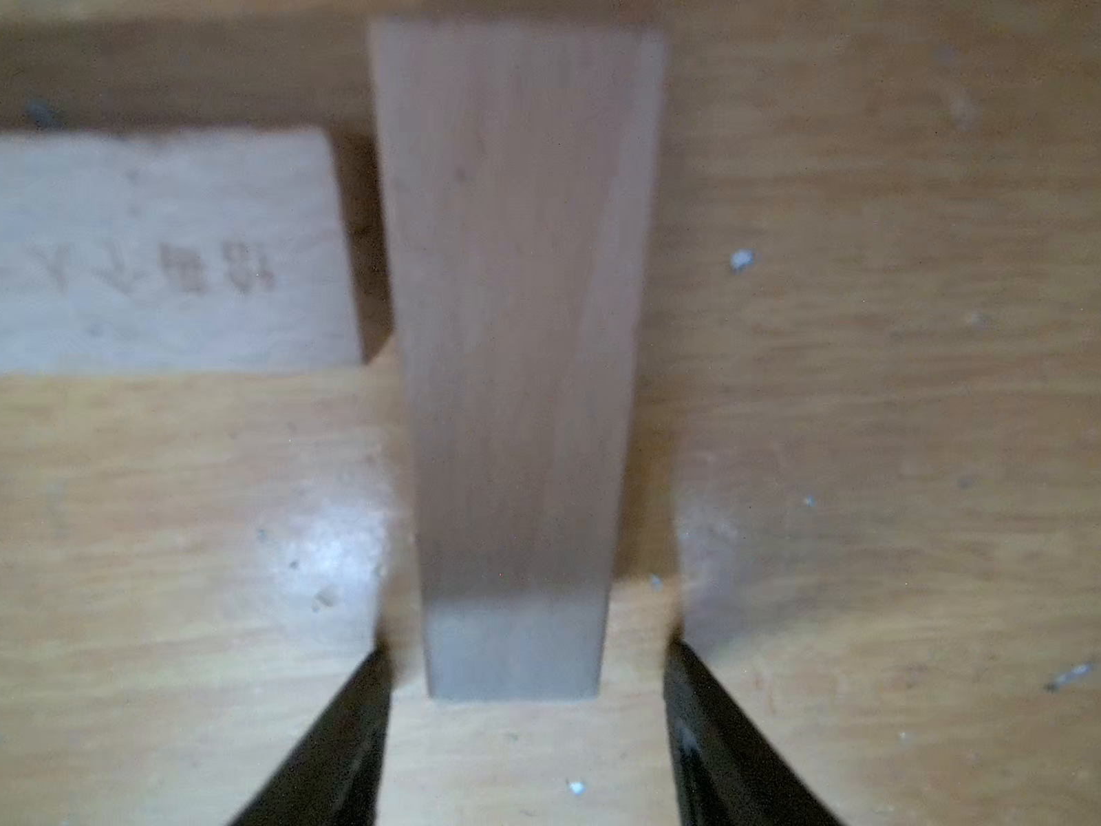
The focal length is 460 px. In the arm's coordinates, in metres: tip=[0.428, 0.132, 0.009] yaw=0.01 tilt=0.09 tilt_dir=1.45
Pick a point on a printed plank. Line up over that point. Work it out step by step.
Printed plank: at (91, 249)
Where the gripper would land: (514, 674)
Offset right in the picture ≈ -0.047 m
Offset up in the picture ≈ 0.078 m
Picture right, in the arm's axes = (cos(yaw), sin(yaw)) = (cos(0.01), sin(0.01)) = (1.000, 0.010)
Picture up, in the arm's axes = (-sin(yaw), cos(yaw)) = (-0.010, 1.000)
Move = offset right × picture right + offset up × picture up = -0.047 × (1.000, 0.010) + 0.078 × (-0.010, 1.000) = (-0.048, 0.078) m
Goal = tip + move = (0.428, 0.132) + (-0.048, 0.078) = (0.380, 0.210) m
Length of the move = √((-0.048)² + 0.078²) = 0.092 m
Lined up before the move (within 0.02 m)? 0.092 ≥ 0.02, so no
